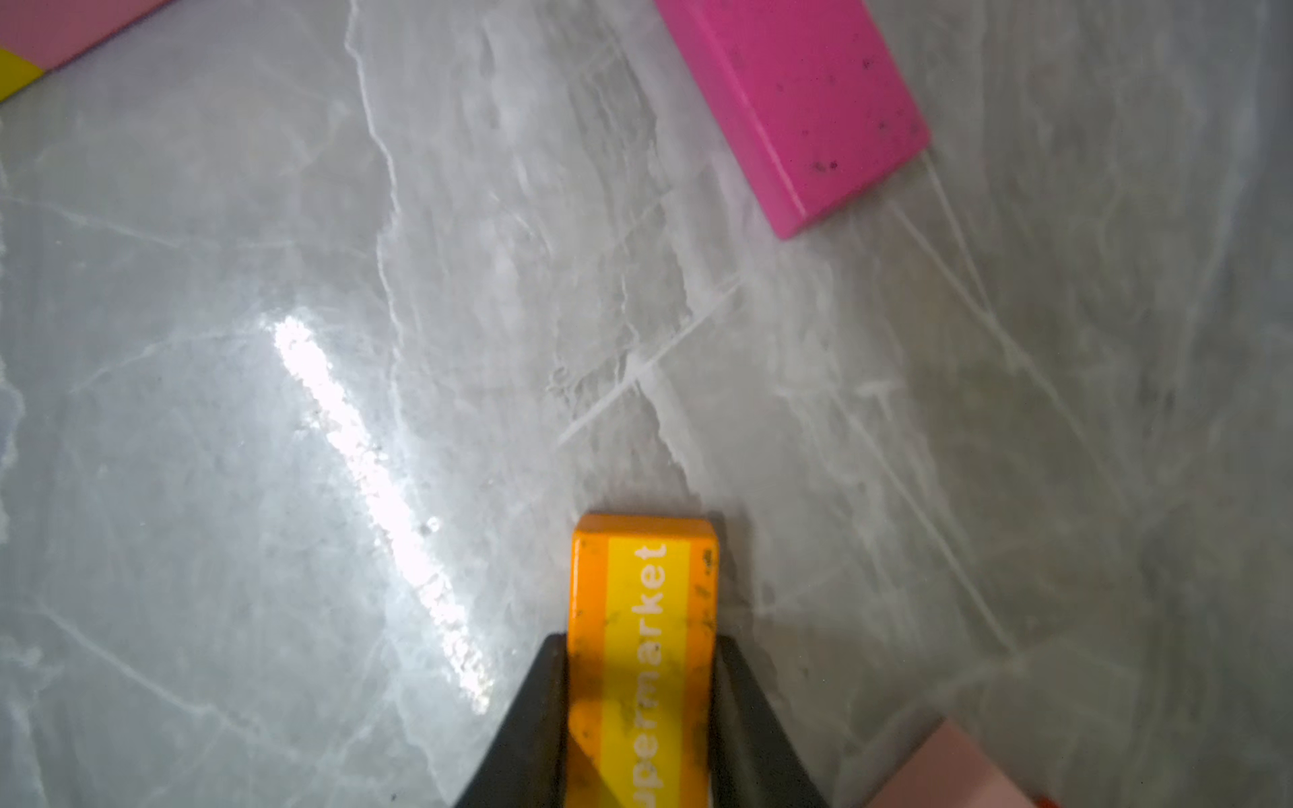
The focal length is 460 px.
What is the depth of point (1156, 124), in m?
0.099
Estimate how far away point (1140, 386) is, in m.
0.101
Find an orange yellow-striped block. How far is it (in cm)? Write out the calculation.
Pixel: (644, 570)
Edges: (568, 660), (711, 666)
Apparent size = sqrt((711 - 568)^2 + (666 - 660)^2) = 143 px
Actual size: about 2.7 cm
Depth = focal length * actual size / apparent size = 460 * 2.7 / 143 = 8.7 cm
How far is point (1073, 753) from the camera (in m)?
0.103
